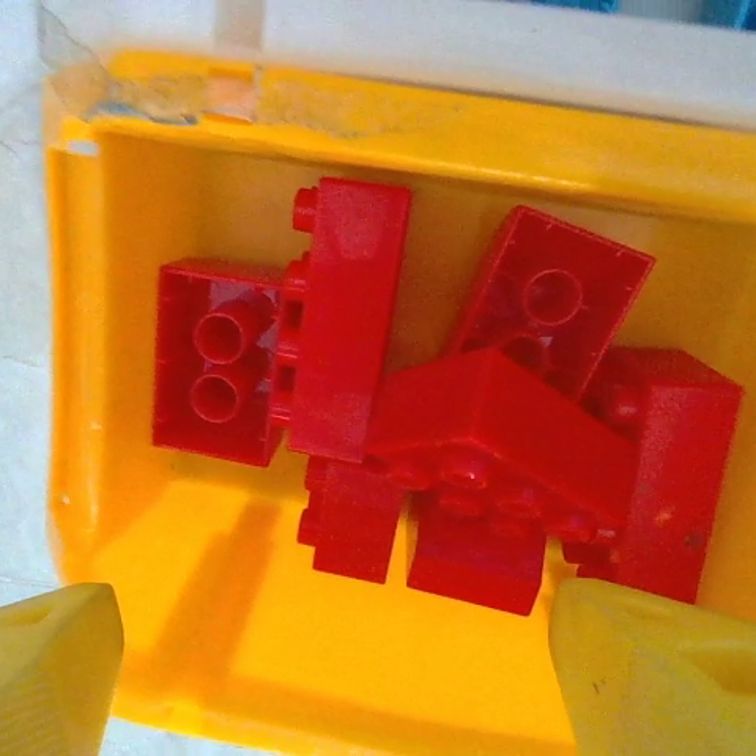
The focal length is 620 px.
Compared with the yellow-orange container near (79, 315), is the white container near (537, 65) on the right or the left in the picture?
right

When the yellow-orange container near (79, 315) is moved to the white container near (537, 65), is the motion up or down in the image?
up

With respect to the camera, is the yellow-orange container near (79, 315) moved farther or closer when it's brought to the white container near (537, 65)?
closer

